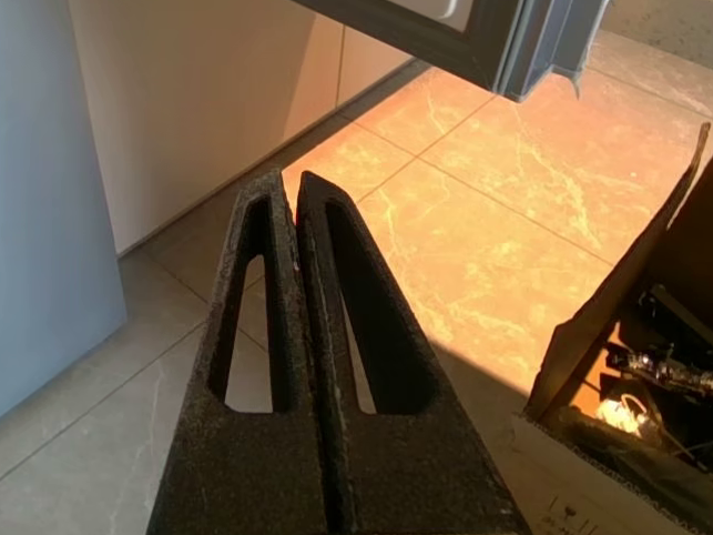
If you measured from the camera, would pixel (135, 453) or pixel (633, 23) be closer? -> Pixel (633, 23) is closer to the camera.
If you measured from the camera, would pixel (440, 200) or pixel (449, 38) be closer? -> Pixel (449, 38) is closer to the camera.
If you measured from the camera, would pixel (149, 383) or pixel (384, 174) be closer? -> Pixel (149, 383) is closer to the camera.
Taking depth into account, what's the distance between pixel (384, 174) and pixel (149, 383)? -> Around 66cm.
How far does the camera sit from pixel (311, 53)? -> 130cm or so.
